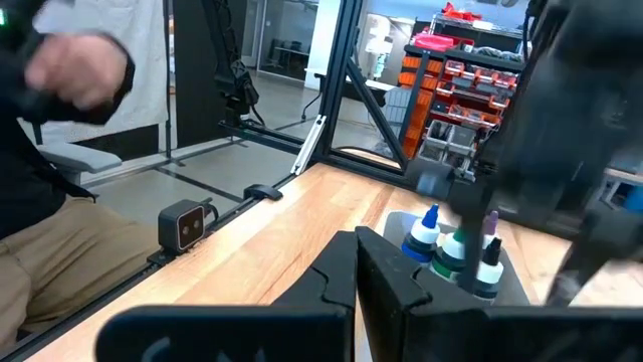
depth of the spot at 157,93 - 230 cm
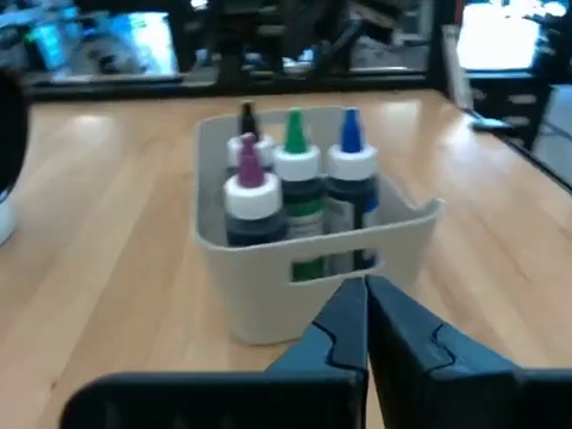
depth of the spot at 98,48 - 321 cm
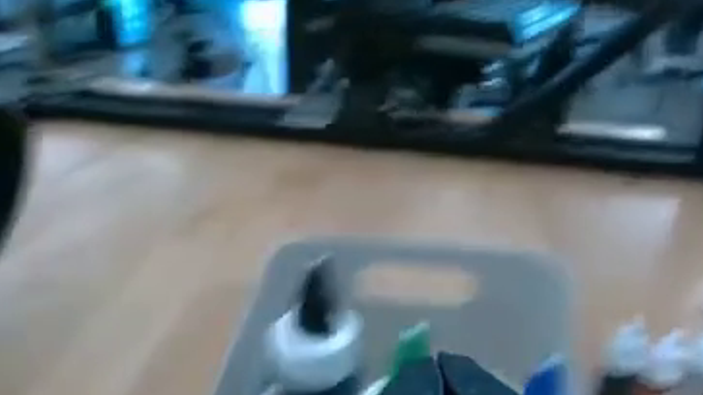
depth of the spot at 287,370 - 19 cm
